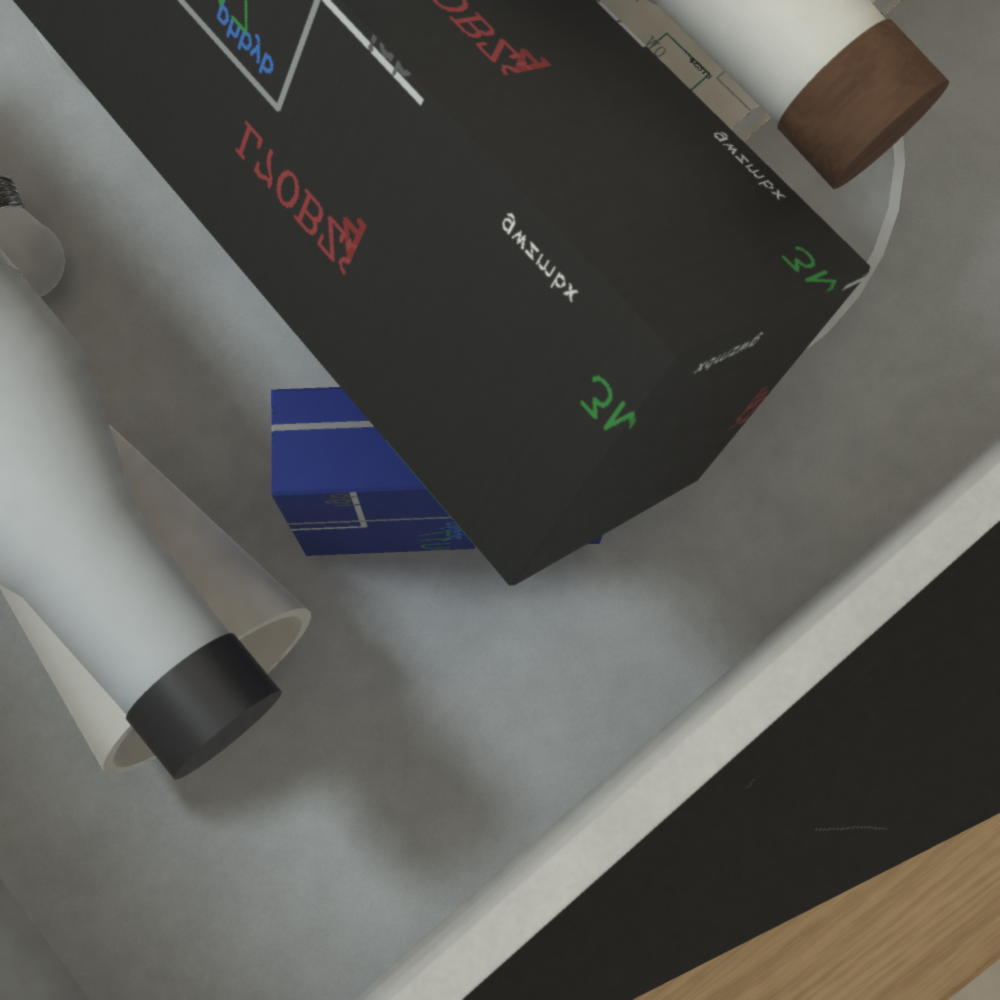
### Quick one: depth of point column 620, row 747? [inches]
15 inches

### How far are point column 290, row 343 and point column 842, row 507 from each other? [inches]
7 inches

### Tell me: point column 842, row 507 or point column 96, row 431, which is nearer the camera?
point column 96, row 431

### At what distance from the camera does point column 25, row 291 appear? [inches]
13 inches

### Looking at this photo, what's the depth of point column 969, row 730? [inches]
16 inches

### How far into the scene is point column 72, row 514, counting from the camera? [inches]
12 inches

### Can you tell how far point column 290, row 343 is from the camera? [inches]
17 inches

